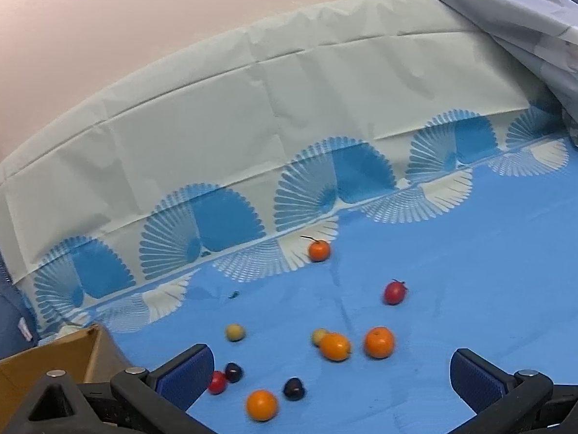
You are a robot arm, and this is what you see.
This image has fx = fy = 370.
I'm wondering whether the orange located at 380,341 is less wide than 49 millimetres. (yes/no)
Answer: yes
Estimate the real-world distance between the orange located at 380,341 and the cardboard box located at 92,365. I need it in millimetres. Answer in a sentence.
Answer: That's roughly 363 millimetres.
